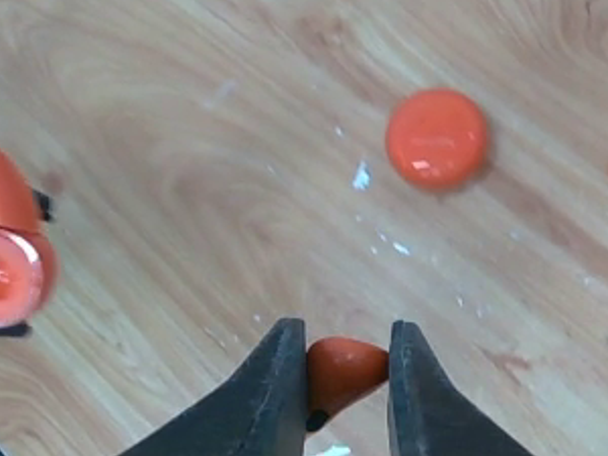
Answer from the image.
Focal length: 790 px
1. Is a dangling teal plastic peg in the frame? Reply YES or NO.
NO
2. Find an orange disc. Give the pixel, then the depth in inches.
column 438, row 138, 14.4 in
